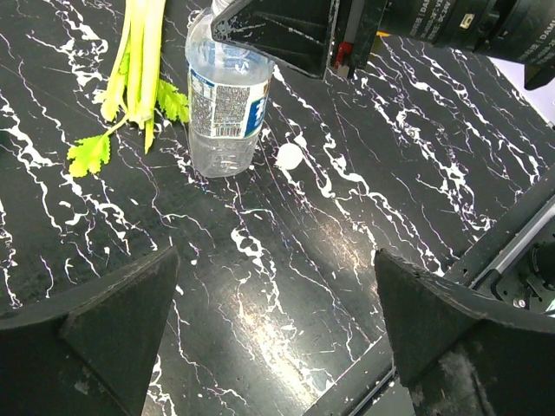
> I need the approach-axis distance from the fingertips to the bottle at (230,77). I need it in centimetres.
~14.4 cm
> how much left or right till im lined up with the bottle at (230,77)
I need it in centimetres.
left by 3.3 cm
